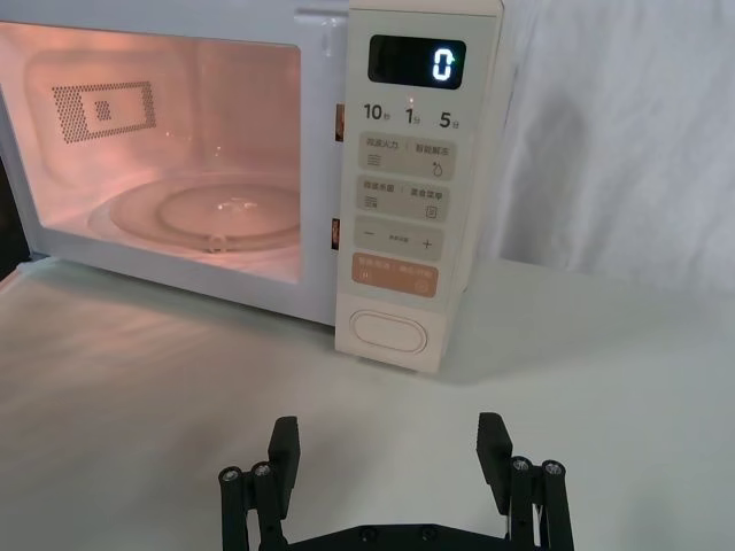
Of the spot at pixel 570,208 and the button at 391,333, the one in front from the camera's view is the button at 391,333.
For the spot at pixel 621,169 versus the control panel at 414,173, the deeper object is the spot at pixel 621,169.
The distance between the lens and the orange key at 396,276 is 301 millimetres.
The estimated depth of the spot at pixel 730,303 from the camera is 486 millimetres.
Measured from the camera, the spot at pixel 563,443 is 299 millimetres away.
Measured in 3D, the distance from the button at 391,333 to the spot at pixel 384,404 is 50 millimetres.
